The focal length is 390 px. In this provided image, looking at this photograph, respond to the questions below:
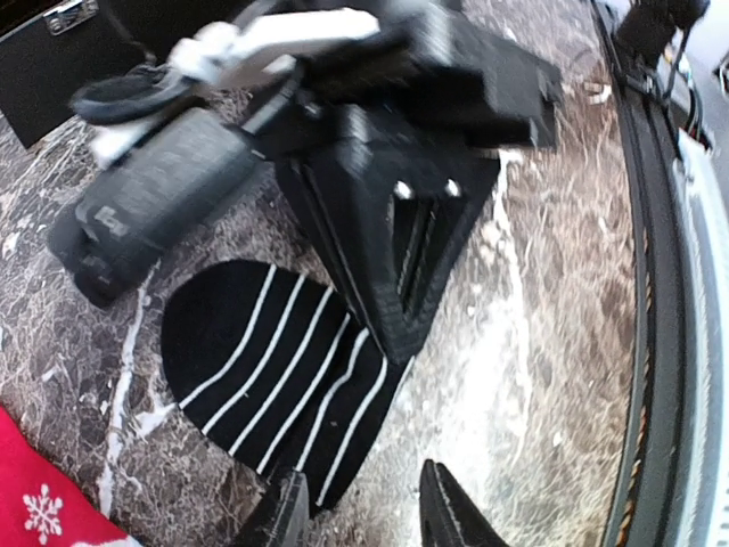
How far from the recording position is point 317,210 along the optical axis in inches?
4.65

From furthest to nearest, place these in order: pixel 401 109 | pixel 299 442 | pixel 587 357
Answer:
pixel 587 357 → pixel 299 442 → pixel 401 109

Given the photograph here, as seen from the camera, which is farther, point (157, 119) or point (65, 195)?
point (65, 195)

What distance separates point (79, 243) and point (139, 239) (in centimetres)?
1.3

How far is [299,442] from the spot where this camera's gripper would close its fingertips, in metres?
0.052

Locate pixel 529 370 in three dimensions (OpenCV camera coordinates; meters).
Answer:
(0.077, 0.043, 0.159)

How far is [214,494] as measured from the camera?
12.3cm

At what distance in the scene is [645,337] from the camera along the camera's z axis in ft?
0.571

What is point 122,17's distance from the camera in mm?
173

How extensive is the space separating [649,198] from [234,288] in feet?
0.911

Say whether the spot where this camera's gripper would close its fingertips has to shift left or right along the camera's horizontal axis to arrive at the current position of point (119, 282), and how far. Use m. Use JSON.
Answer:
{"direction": "left", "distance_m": 0.051}

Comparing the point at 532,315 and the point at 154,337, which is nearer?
the point at 154,337

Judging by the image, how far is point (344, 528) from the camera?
12.4 centimetres

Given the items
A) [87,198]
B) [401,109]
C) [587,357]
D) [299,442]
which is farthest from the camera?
[587,357]

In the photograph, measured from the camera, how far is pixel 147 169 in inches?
2.77

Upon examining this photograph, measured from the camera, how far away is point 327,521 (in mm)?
125

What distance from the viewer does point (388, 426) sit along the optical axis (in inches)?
5.64

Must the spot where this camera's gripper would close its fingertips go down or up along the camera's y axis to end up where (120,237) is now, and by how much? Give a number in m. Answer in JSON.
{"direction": "up", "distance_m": 0.059}

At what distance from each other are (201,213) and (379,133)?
4.8 cm

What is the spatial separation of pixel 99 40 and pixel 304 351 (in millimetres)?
220

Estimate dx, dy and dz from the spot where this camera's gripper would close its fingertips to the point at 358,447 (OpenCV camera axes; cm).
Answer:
(-0.1, 1.3, 4.7)

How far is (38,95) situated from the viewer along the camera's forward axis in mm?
164

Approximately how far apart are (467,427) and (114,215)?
0.467 feet

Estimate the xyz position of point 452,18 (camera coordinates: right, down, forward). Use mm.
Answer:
(20, -53, 68)

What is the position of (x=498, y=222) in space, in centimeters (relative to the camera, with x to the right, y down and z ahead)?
(7.4, -2.7, 19.3)

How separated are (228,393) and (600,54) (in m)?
0.464

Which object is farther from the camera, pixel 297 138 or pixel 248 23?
pixel 297 138
